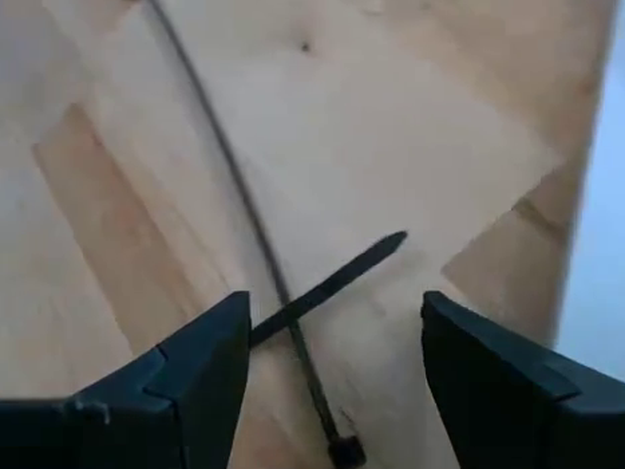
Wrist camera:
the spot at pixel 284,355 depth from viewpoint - 12.2 centimeters
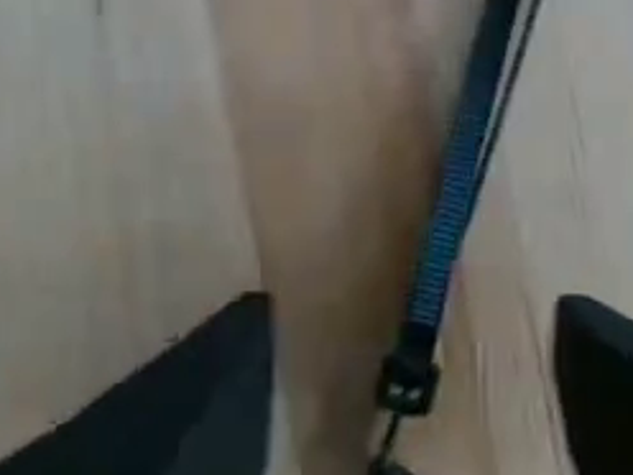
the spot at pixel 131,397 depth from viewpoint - 7.5 centimeters
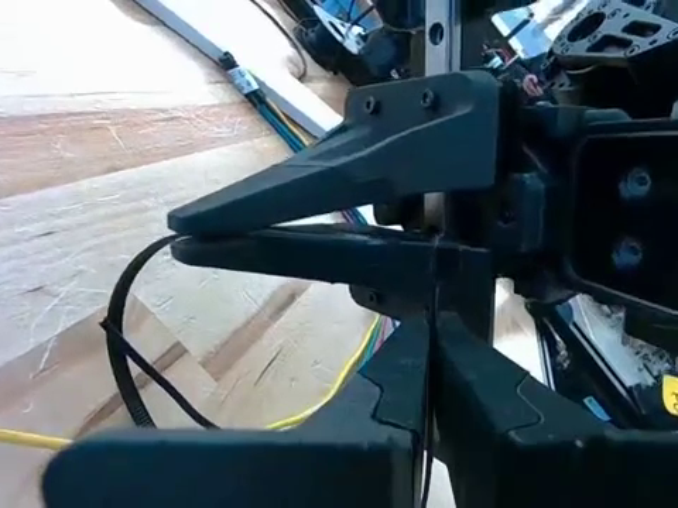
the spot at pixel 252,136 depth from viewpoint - 29.2 centimeters
